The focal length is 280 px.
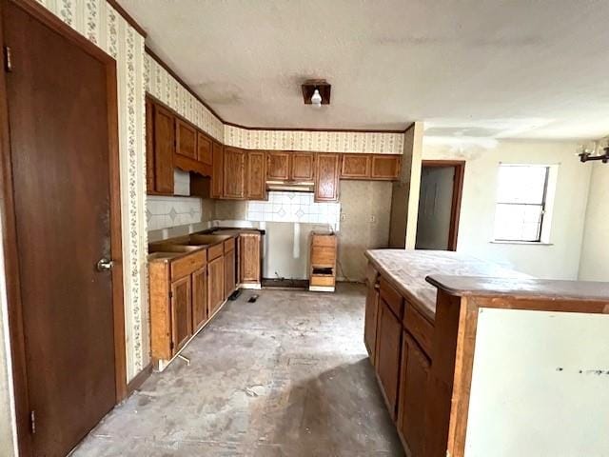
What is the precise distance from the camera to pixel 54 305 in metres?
1.33

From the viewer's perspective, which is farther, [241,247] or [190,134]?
[241,247]

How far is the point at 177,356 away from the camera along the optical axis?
7.70 ft

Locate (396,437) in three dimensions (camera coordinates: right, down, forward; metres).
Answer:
(0.53, 1.21, 1.61)

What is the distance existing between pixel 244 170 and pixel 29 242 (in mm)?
3153

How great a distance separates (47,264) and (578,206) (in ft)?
21.2

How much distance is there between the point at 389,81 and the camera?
8.09ft

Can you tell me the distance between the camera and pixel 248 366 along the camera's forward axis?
2264 millimetres

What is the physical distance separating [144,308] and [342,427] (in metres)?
1.56

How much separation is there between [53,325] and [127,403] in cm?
83

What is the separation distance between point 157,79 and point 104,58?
669mm

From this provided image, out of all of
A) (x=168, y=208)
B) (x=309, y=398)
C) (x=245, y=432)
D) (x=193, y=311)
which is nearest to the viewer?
(x=245, y=432)

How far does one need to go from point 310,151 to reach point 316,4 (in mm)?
2660

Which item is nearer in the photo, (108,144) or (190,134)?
(108,144)

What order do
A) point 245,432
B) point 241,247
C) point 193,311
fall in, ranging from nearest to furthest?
point 245,432 → point 193,311 → point 241,247

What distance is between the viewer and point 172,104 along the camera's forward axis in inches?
97.0

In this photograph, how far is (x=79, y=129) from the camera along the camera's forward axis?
1445 millimetres

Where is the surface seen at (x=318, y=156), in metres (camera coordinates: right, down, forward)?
(0.21, -1.08, 4.19)

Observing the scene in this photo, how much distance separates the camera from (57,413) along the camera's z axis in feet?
4.47

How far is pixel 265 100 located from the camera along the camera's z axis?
10.00 feet

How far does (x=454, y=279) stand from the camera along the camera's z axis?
0.92 metres

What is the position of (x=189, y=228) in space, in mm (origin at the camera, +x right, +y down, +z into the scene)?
(-1483, -6, 3594)

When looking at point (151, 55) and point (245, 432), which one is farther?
point (151, 55)
